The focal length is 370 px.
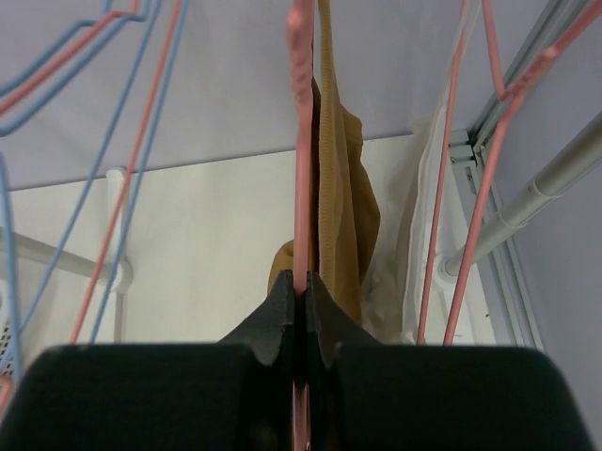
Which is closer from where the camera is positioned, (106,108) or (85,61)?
(85,61)

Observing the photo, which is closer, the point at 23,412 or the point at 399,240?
the point at 23,412

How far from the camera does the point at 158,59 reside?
413 mm

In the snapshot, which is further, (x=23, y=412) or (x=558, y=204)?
(x=558, y=204)

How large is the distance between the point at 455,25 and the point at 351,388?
0.486 m

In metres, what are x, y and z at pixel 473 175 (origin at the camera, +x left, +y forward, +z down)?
(-0.277, 0.601, -0.089)

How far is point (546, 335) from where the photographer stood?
0.519 metres

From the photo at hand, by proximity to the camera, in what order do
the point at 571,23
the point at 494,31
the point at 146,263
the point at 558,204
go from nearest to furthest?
the point at 571,23
the point at 494,31
the point at 558,204
the point at 146,263

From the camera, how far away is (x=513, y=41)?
445 millimetres

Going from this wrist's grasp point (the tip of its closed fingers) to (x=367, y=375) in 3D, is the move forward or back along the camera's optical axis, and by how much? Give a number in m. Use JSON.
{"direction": "back", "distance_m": 0.117}

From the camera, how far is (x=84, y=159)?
59.2cm

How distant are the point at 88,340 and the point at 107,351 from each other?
0.633m

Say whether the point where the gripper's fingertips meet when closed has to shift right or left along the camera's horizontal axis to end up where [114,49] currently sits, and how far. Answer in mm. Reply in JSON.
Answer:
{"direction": "left", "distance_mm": 204}

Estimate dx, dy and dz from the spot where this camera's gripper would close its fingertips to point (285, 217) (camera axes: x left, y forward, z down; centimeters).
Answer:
(2.9, 44.4, -3.9)

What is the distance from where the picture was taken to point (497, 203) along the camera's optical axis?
23.36 inches

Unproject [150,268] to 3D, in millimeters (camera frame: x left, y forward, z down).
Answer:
(246, 588, 62)

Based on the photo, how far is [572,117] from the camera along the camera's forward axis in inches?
16.42

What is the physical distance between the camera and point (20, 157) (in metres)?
0.566

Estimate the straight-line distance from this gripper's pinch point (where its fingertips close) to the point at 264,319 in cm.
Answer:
5.8

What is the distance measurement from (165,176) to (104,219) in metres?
0.124

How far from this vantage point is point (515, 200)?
0.279m

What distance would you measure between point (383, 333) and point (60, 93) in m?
0.512

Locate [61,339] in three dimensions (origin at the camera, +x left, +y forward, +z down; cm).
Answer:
(37.7, 56.5, 17.1)

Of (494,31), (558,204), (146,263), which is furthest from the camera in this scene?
(146,263)

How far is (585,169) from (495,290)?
0.374 metres

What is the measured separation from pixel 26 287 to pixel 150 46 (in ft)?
1.507

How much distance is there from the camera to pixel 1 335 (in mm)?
477
